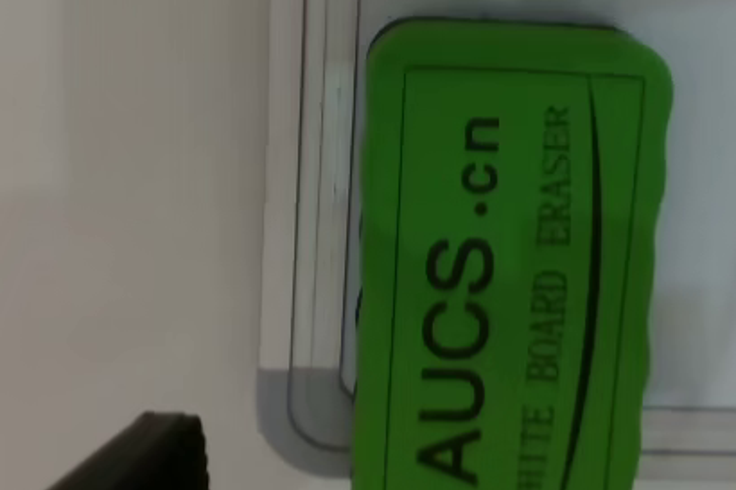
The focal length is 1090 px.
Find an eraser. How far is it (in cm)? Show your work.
Position in the image: (501, 300)
Edge pixels: (364, 291), (649, 304)
Size in pixels = sqrt((649 - 364)**2 + (304 - 291)**2) = 285 px
Actual size ~ 5.5 cm
Depth = focal length * actual size / size in pixels = 1090 * 5.5 / 285 = 21.0 cm
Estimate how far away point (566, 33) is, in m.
0.201
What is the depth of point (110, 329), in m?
0.234
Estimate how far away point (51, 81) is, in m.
0.217
